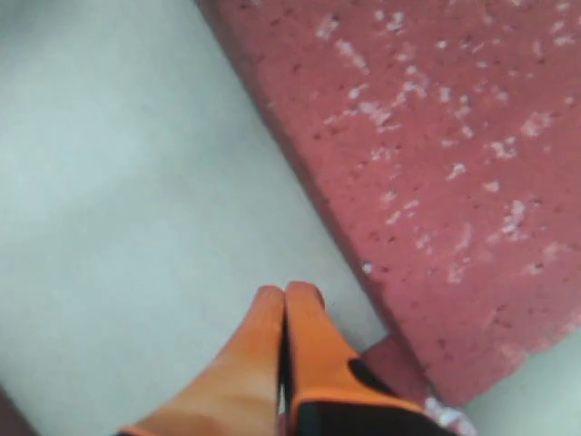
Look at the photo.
- Please estimate the fingertips' distance from the brick at (435, 154). Report lengths in millimetres. A rough figure will do. Answer in JSON.
- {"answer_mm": 57}
